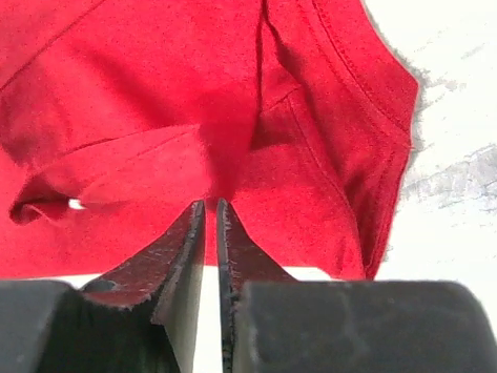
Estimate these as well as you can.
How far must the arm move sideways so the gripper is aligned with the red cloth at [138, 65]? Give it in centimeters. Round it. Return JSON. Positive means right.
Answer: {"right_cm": -4}
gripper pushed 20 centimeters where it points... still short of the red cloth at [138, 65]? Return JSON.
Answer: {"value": false}
